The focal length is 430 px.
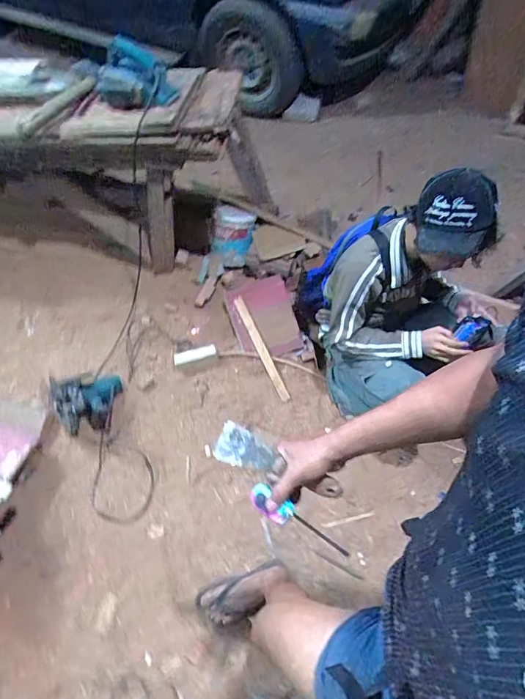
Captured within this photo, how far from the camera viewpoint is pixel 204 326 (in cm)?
160.0

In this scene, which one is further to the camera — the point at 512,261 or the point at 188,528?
the point at 512,261

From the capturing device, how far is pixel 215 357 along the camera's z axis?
1.551m

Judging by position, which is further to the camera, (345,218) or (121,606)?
(345,218)

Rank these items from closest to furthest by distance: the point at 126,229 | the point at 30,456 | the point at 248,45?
the point at 30,456 → the point at 126,229 → the point at 248,45

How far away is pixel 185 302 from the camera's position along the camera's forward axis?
1.664m

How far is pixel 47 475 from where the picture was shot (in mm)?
1303

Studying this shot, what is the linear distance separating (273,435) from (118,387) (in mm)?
562

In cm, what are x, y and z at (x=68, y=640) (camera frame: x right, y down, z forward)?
(-51.9, 78.0, 113.8)

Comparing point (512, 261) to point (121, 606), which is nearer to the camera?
point (121, 606)

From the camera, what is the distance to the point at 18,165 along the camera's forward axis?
4.255ft

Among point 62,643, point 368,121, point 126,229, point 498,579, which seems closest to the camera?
point 498,579

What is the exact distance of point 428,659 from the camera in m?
0.344

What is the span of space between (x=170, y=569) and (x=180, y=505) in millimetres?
179

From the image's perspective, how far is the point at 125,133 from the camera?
115.4 cm

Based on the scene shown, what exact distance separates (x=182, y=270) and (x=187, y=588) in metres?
1.129

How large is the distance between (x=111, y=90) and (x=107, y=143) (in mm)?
131

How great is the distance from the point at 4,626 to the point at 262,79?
2620 millimetres

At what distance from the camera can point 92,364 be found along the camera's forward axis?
1.701m

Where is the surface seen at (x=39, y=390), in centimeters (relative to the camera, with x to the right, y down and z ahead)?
(-79.6, 14.8, 152.1)

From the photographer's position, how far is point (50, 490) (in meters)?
1.295

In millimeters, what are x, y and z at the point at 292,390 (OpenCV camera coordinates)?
(110, 146, 1531)

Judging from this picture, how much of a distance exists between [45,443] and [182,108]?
3.642 ft
